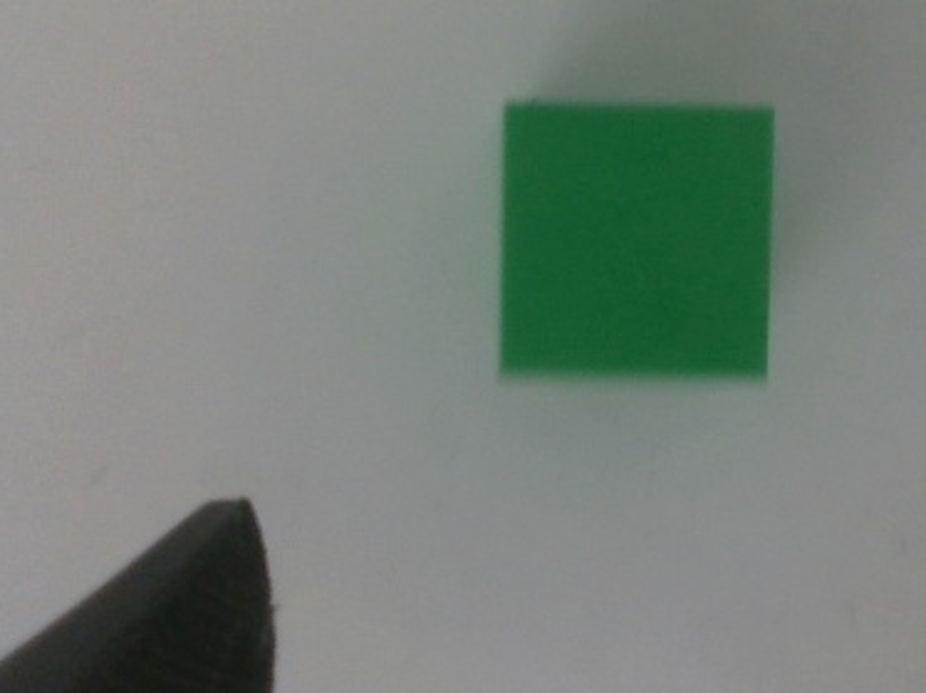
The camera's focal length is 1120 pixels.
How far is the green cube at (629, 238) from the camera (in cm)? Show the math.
Actual size: about 4.6 cm
Opposite edges: (502, 237), (767, 241)
Apparent size = sqrt((767 - 502)^2 + (241 - 237)^2) = 265 px
Distance from the camera = focal length * actual size / apparent size = 1120 * 4.6 / 265 = 19.4 cm
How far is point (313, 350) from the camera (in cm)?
25.0
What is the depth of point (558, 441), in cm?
25.3
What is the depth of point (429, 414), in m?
0.252
